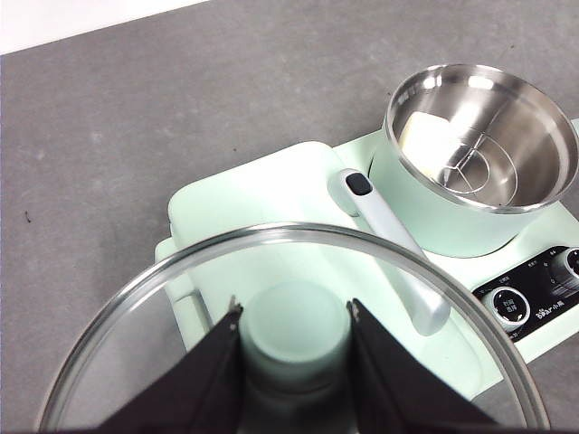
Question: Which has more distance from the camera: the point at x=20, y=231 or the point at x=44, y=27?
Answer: The point at x=44, y=27.

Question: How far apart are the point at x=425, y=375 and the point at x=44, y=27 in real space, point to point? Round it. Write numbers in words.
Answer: Sixty-seven centimetres.

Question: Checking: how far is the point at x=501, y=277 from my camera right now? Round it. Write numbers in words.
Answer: Thirty-six centimetres.

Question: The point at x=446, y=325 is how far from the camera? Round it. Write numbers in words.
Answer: Thirty centimetres.

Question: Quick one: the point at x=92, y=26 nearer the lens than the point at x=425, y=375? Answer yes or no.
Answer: No.

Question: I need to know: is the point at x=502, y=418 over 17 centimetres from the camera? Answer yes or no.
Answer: Yes.

